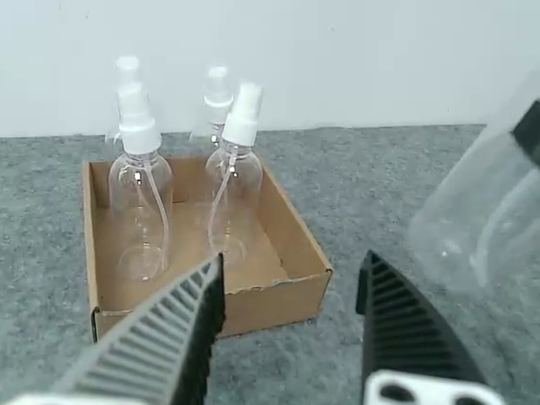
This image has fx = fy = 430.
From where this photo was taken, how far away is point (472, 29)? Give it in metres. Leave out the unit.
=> 0.610
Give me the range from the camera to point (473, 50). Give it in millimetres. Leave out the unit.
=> 634
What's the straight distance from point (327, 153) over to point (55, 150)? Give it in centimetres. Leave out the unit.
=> 32.9
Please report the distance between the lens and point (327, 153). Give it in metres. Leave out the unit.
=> 0.562
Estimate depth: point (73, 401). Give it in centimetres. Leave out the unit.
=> 7.3
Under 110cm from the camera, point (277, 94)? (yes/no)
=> yes
